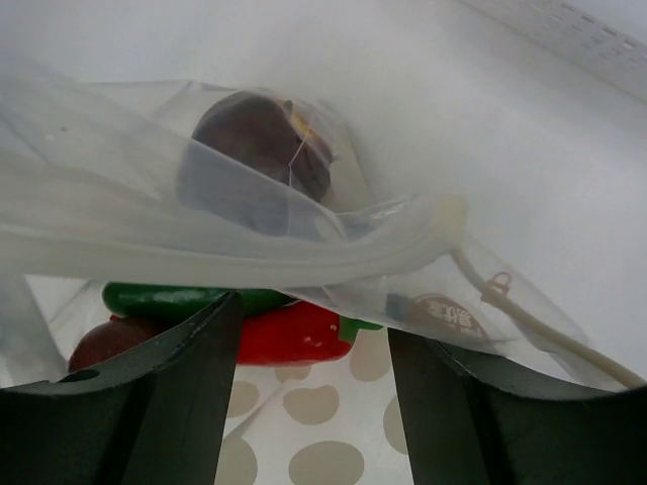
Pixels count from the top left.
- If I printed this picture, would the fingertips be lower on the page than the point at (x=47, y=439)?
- nope
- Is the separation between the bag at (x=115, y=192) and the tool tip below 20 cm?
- yep
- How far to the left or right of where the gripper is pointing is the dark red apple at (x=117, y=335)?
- left: 10 cm
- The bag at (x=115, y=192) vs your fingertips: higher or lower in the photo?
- higher
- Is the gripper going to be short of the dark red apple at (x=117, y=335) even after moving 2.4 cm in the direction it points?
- nope
